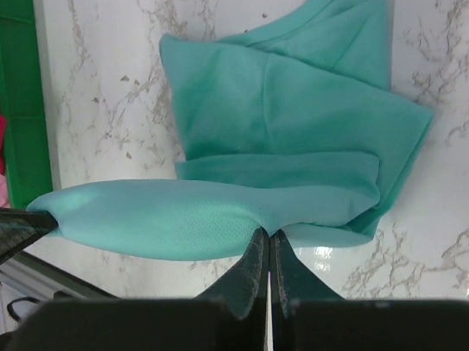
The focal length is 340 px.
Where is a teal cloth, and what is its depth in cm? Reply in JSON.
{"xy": [300, 142], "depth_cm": 29.7}
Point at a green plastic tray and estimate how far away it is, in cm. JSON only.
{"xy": [22, 107], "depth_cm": 45.2}
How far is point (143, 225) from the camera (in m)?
0.194
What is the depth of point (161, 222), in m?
0.187
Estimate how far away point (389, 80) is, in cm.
26.0
